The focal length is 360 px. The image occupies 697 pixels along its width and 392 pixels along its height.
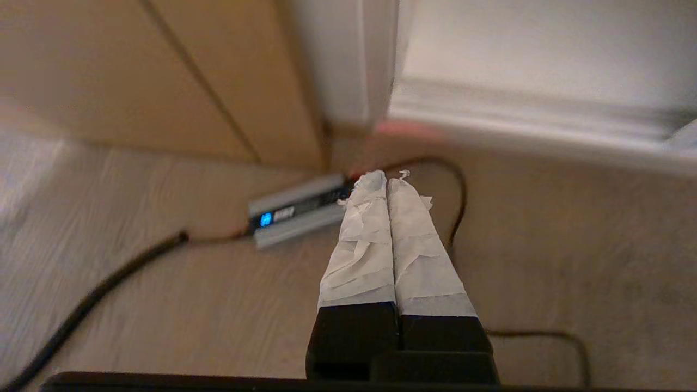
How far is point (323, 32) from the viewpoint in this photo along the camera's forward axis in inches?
22.36

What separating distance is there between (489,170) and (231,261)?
2.015ft

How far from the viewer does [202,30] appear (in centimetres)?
44.9

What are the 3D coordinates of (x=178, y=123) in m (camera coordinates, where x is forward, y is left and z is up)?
(0.706, 0.339, 0.154)

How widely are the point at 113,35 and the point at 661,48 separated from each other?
1.076 m

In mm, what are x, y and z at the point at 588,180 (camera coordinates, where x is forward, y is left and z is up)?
(781, -537, 45)

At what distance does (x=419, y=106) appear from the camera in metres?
0.791

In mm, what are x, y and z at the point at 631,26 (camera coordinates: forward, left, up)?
(807, -656, 401)

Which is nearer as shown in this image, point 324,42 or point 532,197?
point 324,42

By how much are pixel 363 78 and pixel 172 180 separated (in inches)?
20.53

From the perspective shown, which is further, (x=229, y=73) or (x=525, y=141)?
(x=525, y=141)

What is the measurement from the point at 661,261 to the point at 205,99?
941 mm

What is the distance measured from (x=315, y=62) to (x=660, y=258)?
0.797m

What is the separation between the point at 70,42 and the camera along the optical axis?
519 mm

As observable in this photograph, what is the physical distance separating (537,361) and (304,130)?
2.043 ft

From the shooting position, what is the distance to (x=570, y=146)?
0.765m

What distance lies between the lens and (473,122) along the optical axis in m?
0.771

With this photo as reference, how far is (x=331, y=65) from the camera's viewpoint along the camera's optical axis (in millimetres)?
639

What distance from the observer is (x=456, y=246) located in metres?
0.750

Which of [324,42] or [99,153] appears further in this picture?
[99,153]

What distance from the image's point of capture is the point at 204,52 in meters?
0.489
